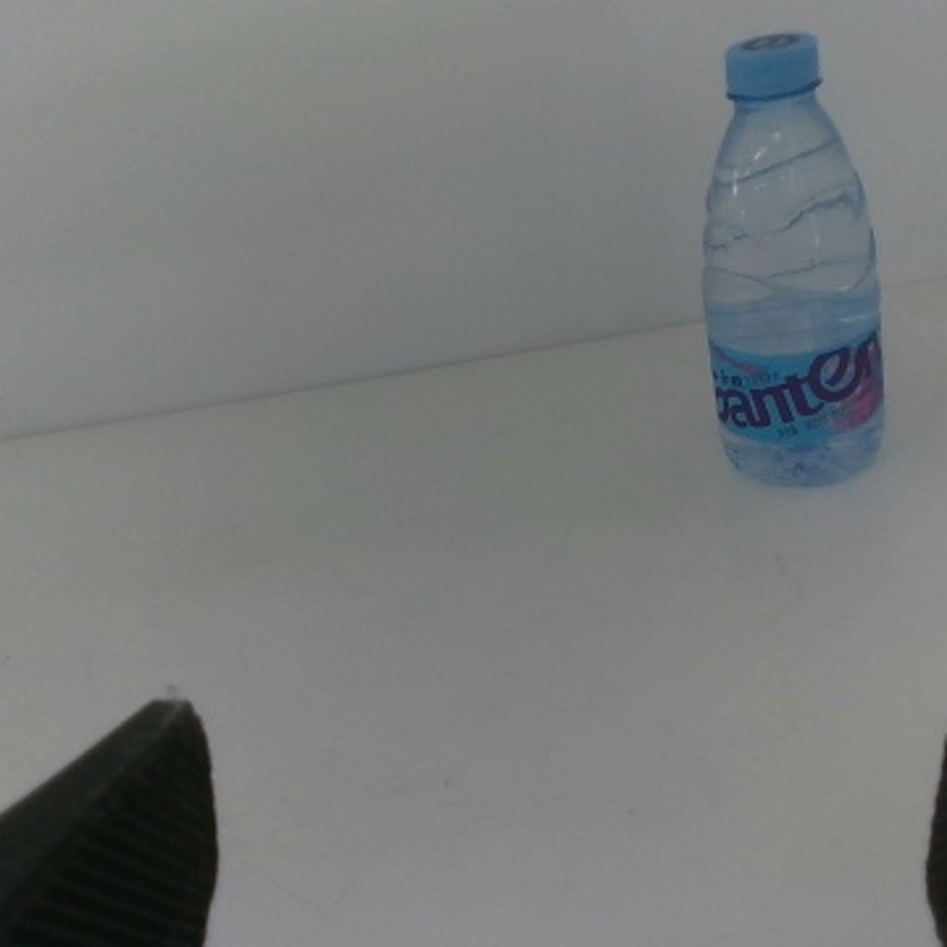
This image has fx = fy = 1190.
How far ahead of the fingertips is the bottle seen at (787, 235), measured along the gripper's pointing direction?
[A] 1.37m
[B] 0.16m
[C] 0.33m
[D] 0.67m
C

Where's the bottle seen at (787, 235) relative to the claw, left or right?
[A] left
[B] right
B

